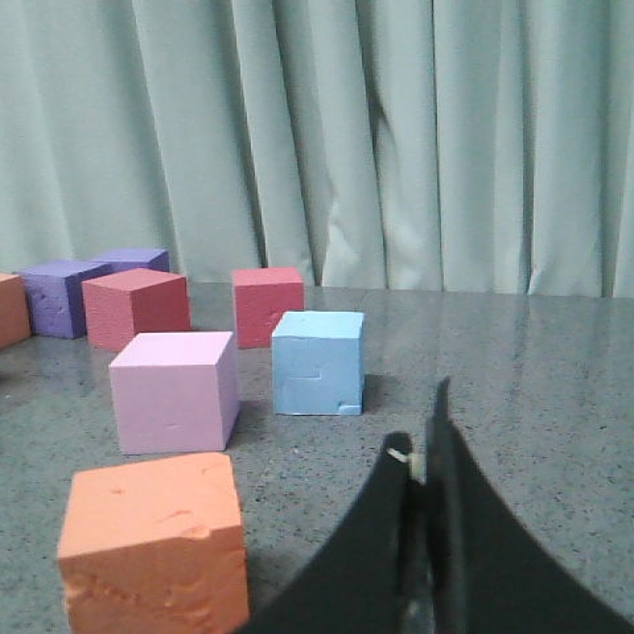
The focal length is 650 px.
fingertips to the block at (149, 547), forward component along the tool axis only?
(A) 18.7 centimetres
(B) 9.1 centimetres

(B) 9.1 centimetres

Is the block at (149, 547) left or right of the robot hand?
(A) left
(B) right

(A) left

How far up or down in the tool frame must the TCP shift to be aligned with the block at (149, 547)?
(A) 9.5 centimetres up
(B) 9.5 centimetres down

(B) 9.5 centimetres down

